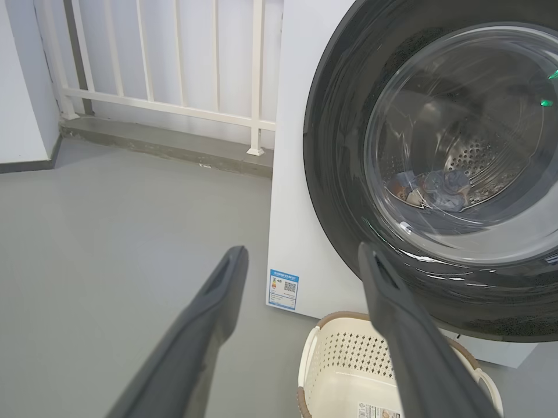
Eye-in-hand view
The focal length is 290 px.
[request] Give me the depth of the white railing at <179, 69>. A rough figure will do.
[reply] It's 1.2 m away.
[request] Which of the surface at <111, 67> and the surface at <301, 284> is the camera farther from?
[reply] It would be the surface at <111, 67>.
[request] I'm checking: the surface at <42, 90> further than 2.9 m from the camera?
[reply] no
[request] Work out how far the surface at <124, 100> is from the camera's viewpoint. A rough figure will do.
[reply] Its depth is about 1.3 m.
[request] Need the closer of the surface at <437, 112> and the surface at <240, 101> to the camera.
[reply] The surface at <437, 112> is in front.
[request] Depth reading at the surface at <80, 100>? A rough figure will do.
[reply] Its depth is about 1.5 m.
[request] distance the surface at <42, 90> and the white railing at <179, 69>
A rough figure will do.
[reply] Roughly 0.6 m in a straight line.
